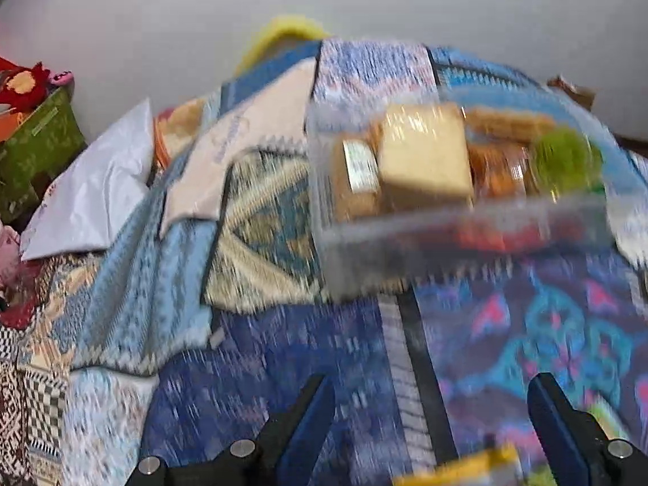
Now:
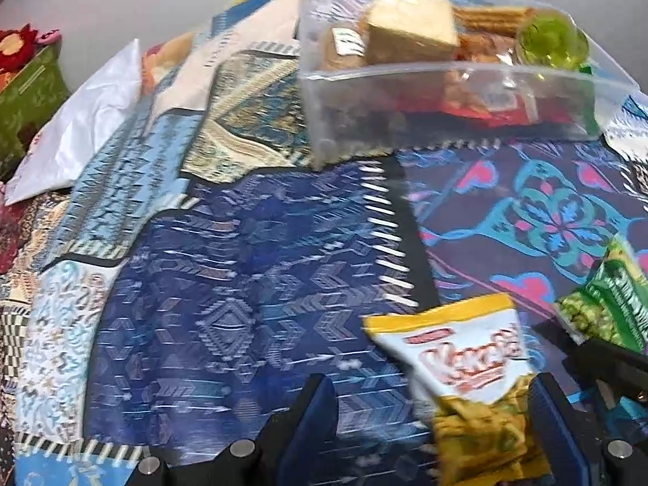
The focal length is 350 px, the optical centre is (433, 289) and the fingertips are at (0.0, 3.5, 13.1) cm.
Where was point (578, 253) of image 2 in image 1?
[582, 390]
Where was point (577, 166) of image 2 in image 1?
[586, 288]
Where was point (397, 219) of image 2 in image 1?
[416, 370]
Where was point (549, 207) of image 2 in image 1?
[558, 342]
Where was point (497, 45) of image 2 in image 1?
[510, 159]
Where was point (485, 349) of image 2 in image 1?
out of view
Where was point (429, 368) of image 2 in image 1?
out of view
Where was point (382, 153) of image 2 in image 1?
[399, 287]
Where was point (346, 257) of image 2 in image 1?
[372, 412]
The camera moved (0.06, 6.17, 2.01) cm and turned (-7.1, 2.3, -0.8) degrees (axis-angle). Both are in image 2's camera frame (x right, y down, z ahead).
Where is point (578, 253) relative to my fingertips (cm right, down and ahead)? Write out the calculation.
Same point in image 1: (582, 390)
Lens distortion: too large to triangulate
Estimated depth: about 19.3 cm
Right of the camera: about 8.6 cm
Down from the camera: about -2.1 cm
Offset = (right, down, depth) - fingertips = (8.6, -2.1, 19.3) - (0.0, 3.5, 13.1) = (8.6, -5.6, 6.2) cm
Would closing now pinch that exact spot? no
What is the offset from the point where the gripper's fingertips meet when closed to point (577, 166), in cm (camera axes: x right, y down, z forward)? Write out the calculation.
Same point in image 1: (586, 288)
Lens distortion: too large to triangulate
Estimated depth: about 24.1 cm
Right of the camera: about 11.1 cm
Down from the camera: about -9.5 cm
Offset = (right, down, depth) - fingertips = (11.1, -9.5, 24.1) - (0.0, 3.5, 13.1) = (11.1, -13.0, 11.0) cm
Would closing now pinch that exact spot? no
